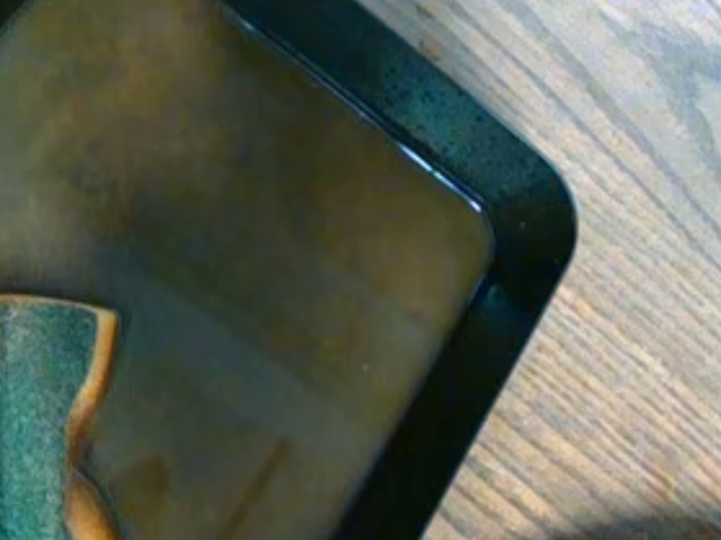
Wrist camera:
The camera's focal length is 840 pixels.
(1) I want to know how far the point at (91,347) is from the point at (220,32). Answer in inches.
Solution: Approximately 4.6 in.
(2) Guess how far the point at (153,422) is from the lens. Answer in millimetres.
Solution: Approximately 245 mm.
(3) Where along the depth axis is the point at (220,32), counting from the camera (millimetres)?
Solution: Approximately 274 mm.
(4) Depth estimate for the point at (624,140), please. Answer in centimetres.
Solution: Approximately 33.8 cm.
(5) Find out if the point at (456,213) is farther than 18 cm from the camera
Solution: Yes.
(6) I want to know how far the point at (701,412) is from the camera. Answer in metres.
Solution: Approximately 0.332 m.
